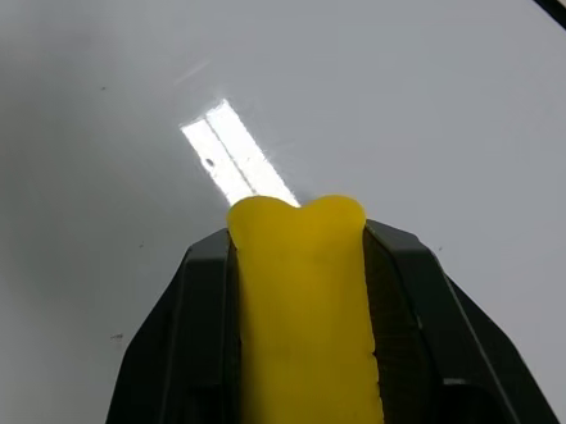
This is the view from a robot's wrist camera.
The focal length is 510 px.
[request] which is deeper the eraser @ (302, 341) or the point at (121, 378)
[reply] The more distant is the eraser @ (302, 341).
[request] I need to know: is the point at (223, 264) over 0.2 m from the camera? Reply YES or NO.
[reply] NO
